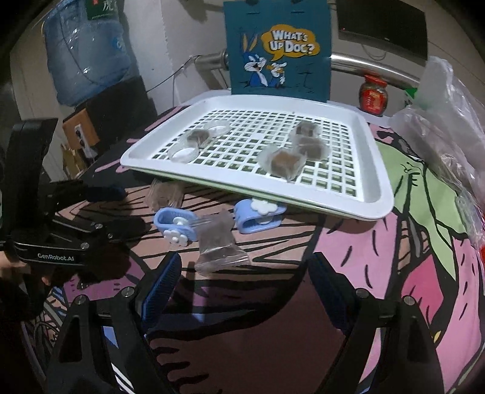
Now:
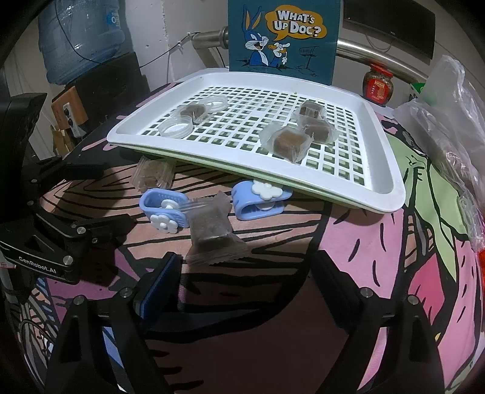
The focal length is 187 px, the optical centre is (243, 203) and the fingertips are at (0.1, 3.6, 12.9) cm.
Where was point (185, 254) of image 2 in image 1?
[194, 263]
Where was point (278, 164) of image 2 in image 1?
[274, 183]
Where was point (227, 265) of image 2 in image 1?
[231, 272]
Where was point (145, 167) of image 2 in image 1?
[157, 188]
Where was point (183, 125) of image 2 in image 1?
[190, 150]
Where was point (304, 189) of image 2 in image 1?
[298, 204]
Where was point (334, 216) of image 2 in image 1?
[327, 226]
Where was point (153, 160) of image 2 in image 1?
[164, 182]
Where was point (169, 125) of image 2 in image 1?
[177, 149]
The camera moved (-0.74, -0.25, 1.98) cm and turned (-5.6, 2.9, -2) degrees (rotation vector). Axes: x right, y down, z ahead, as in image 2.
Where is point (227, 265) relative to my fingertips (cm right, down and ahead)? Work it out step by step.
In image 1: (231, 272)
Lens distortion: small
With the camera's turn undone = (231, 272) rotated by (5.6, -2.9, 2) degrees = (220, 252)
Shift in y = 252 - 265 = -13 px
Pixels from centre = 252 - 203 = 49 px
Depth = (focal length × move down - pixels from centre × move ahead) / shift = (187 × (-0.25) - 49 × 1.98) / (-13) = (-46.75 - 97.02) / (-13) = -143.77 / (-13) = 11.1 cm
Right of the camera ≈ -1.0 cm
Down from the camera ≈ 3.9 cm
Offset = (right, down, depth) - fingertips = (-1.0, 3.9, 11.1) - (0.1, 3.6, 12.9) = (-1.1, 0.3, -1.8) cm
Between the fingers? yes
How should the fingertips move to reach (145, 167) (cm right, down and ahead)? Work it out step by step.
In image 1: (157, 188)
Lens distortion: too large to triangulate
Depth ≈ 15.9 cm
Right of the camera ≈ -9.4 cm
Down from the camera ≈ -3.4 cm
Offset = (right, down, depth) - fingertips = (-9.4, -3.4, 15.9) - (0.1, 3.6, 12.9) = (-9.5, -7.0, 3.0) cm
Between the fingers? no
